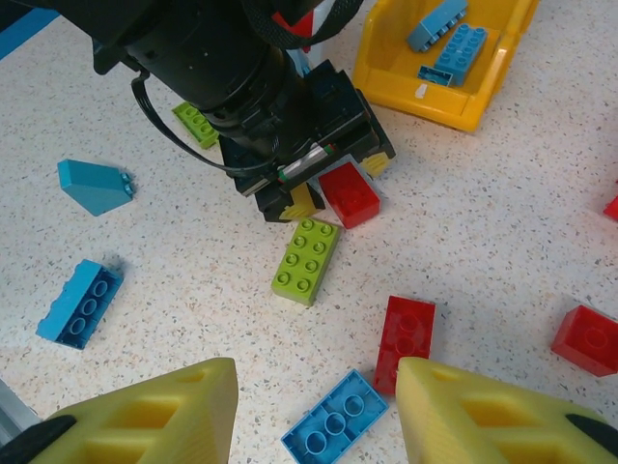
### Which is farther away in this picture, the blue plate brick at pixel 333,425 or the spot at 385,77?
the spot at 385,77

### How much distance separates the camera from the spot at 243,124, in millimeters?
205 mm

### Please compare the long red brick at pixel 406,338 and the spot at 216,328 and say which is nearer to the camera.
the long red brick at pixel 406,338

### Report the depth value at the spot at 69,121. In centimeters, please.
42.6 cm

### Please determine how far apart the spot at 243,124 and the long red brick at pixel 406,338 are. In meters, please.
0.171 m

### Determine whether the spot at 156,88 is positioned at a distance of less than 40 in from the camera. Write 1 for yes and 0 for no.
1

